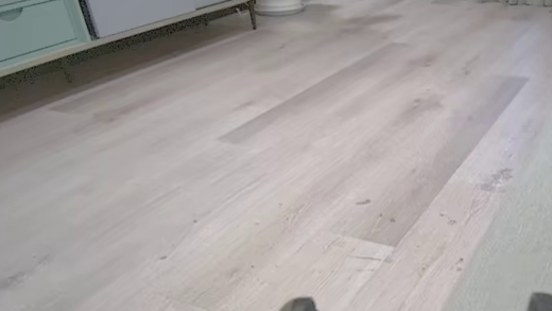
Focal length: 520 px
[INFO] depth to the spot at pixel 54,29: 2.1 m.
[INFO] the spot at pixel 337,157-to-spot at pixel 525,87 depth gap: 0.3 m.
[INFO] range to the spot at pixel 79,163: 1.6 m.
[INFO] depth of the spot at pixel 247,139: 1.7 m.
